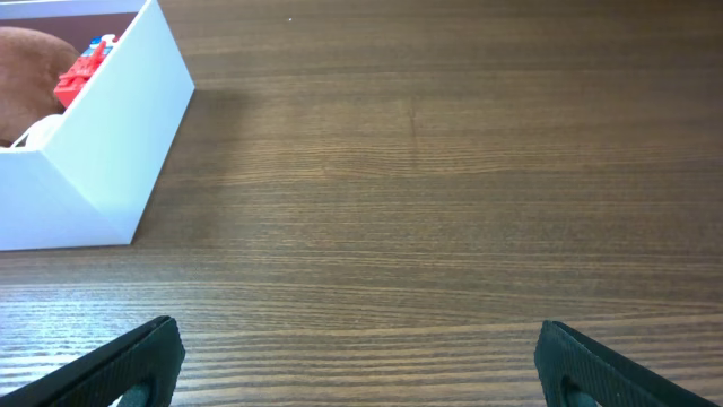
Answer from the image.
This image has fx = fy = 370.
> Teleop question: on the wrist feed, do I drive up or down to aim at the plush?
Move the hand up.
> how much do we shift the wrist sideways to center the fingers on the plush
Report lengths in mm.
Probably 247 mm left.
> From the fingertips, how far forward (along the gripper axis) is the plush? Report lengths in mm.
Still 227 mm.
